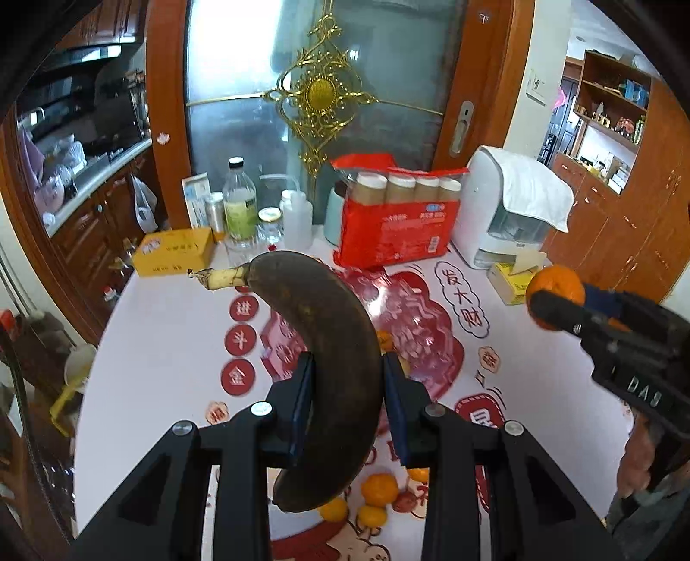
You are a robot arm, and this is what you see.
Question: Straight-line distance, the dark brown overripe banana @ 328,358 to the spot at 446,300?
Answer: 19 inches.

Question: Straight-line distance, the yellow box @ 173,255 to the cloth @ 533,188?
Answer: 31 inches.

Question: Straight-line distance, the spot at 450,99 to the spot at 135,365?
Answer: 34 inches.

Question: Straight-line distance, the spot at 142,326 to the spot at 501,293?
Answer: 31 inches.

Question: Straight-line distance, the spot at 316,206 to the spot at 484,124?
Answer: 20 inches.

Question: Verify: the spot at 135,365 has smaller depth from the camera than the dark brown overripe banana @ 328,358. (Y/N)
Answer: N.

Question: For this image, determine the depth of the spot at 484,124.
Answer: 20 inches.

